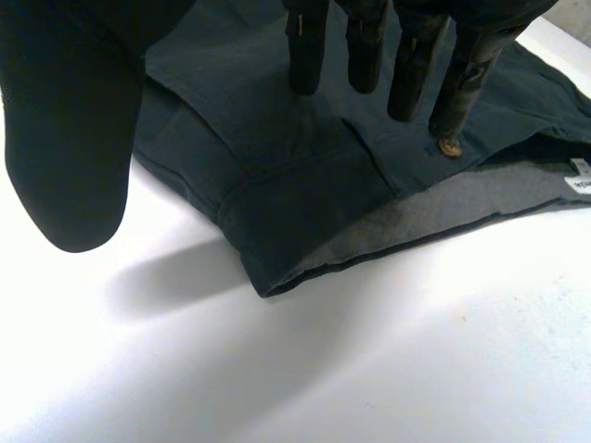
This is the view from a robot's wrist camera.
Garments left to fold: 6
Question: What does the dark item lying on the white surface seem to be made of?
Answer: It seems to be made of woven fabric.

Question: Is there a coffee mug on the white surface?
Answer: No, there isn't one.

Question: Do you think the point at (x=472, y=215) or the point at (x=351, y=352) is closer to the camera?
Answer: the point at (x=351, y=352)

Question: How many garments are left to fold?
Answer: 6 garments

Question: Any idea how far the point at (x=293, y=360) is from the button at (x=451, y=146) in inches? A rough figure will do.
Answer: 7 inches

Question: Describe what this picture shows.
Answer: A black robotic hand is held over a dark blue piece of clothing with a grey inside, lying on a white surface.

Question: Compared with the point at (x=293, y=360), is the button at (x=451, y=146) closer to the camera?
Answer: nope

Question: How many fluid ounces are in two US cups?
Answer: Two US cups hold 16 US fluid ounces.

